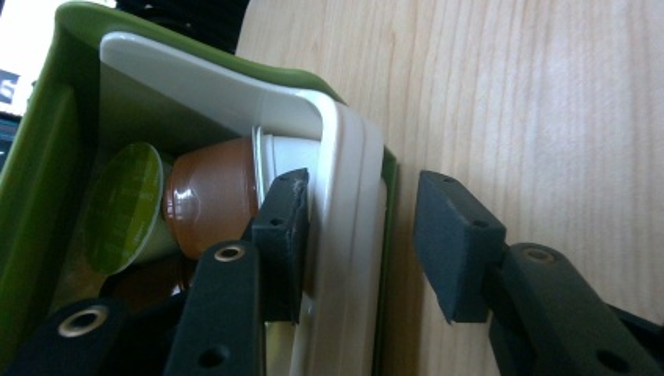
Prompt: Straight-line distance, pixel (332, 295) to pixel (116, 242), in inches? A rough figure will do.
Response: 4 in

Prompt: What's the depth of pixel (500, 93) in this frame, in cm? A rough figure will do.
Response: 13 cm

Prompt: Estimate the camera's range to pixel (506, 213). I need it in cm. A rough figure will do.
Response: 11 cm

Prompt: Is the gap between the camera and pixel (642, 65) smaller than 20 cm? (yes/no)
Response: yes

